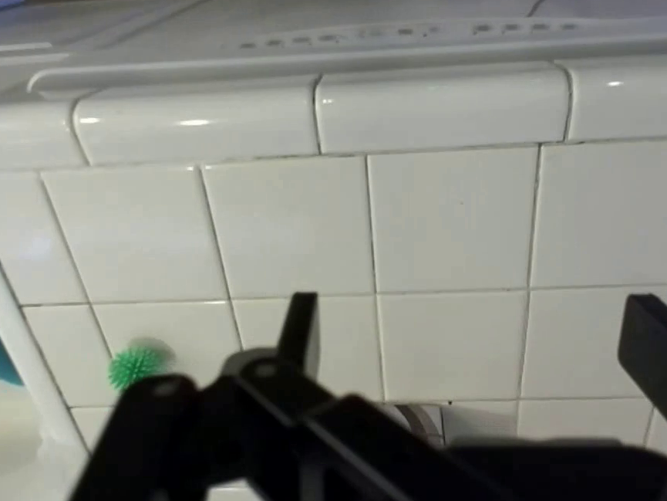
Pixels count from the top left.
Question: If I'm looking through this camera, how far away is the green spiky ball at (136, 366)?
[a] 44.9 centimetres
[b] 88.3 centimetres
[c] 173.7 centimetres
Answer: a

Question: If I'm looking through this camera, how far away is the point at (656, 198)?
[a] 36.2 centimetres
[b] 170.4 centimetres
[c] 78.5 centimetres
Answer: a

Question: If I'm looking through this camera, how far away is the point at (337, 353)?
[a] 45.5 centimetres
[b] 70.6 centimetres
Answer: a

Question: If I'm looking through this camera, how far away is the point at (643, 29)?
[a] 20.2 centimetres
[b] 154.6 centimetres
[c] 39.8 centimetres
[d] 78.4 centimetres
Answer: c

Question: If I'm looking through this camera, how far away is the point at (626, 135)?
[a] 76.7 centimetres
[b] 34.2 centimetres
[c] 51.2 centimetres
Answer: b

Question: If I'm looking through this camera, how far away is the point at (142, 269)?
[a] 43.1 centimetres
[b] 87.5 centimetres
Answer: a

